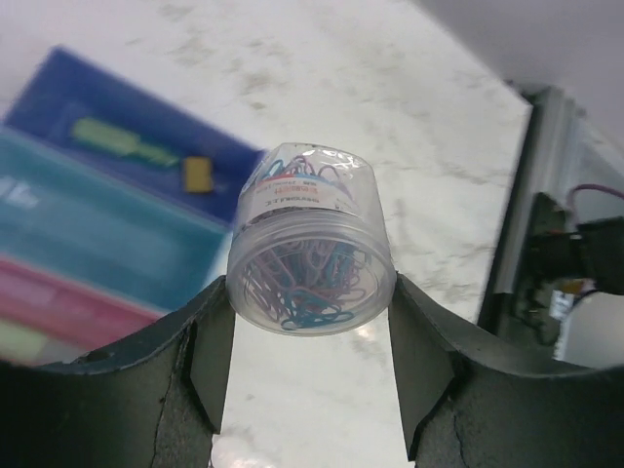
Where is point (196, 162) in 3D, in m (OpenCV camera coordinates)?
(-0.110, -0.067, 0.348)

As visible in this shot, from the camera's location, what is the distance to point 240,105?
39.5cm

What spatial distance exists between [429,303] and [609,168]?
0.77 meters

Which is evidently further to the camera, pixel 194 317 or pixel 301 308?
pixel 301 308

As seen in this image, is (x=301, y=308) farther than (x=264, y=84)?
No

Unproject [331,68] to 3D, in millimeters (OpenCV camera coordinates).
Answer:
(16, -197, 451)

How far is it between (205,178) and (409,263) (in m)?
0.25

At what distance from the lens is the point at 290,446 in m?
0.36

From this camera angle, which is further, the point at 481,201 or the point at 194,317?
the point at 481,201

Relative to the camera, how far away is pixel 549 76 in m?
0.63

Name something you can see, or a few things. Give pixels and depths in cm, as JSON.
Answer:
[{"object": "purple-blue bin", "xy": [59, 83], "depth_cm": 28.8}, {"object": "tan block", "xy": [197, 174], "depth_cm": 34.7}]

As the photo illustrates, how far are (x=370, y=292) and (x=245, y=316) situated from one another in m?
0.04

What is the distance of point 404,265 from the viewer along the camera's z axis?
45.0 cm

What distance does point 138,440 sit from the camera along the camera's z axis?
0.07 meters

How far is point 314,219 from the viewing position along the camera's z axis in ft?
0.40

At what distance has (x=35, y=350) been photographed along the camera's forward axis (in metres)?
0.27

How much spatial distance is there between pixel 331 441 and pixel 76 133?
0.36 m

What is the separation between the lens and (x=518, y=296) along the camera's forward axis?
510 millimetres
